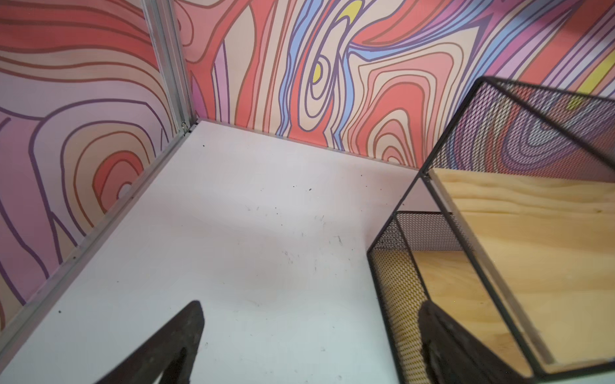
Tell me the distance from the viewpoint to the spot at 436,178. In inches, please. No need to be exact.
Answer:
8 inches
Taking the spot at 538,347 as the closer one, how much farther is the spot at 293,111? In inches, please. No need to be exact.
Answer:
14 inches
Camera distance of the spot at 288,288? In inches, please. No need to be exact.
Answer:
11 inches
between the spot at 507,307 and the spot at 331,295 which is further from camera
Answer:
The spot at 331,295
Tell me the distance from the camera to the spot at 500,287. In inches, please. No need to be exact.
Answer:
6 inches
